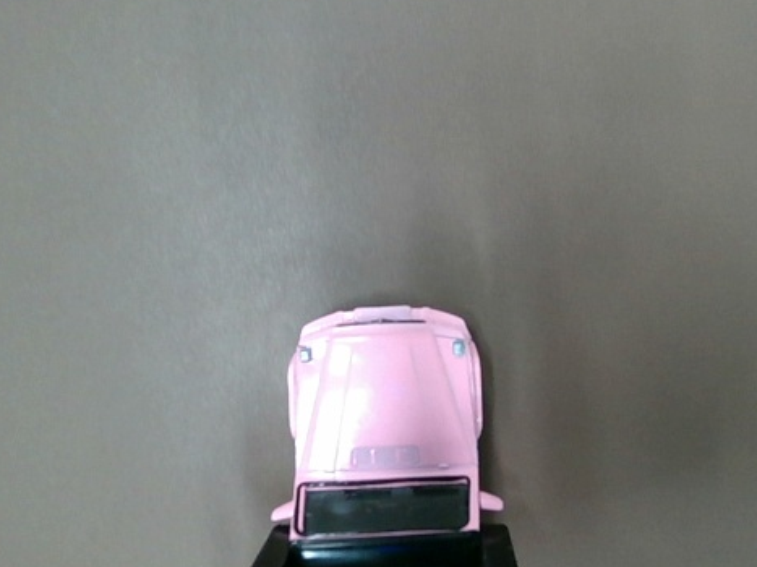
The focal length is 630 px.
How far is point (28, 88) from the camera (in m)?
0.178
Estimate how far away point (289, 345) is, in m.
0.181
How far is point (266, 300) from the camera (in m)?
0.181
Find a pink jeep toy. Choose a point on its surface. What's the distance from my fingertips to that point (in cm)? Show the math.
Where the fingertips would meet: at (388, 557), depth ~ 16.4 cm
Pink jeep toy: at (384, 378), depth ~ 15.6 cm
Forward = object depth - fingertip depth = 15.6 - 16.4 = -0.8 cm
Right of the fingertips ~ 0.0 cm
Down from the fingertips ~ -4.8 cm
Total distance = sqrt(forward**2 + right**2 + down**2) = sqrt((-0.8)**2 + 0.0**2 + (-4.8)**2) = 4.9 cm
